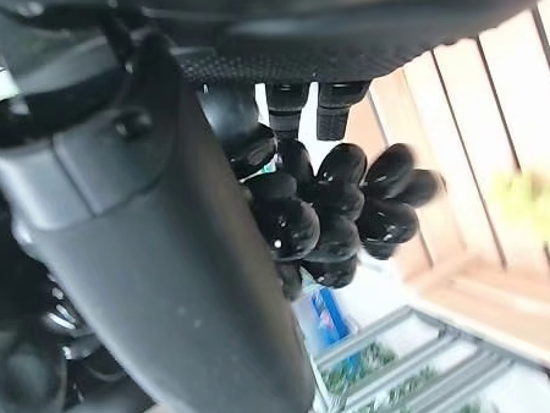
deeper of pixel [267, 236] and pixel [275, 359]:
pixel [267, 236]
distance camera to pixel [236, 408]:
9 cm
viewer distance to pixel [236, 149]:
14 cm
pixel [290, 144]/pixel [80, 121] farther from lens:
pixel [290, 144]
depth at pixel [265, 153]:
14 cm
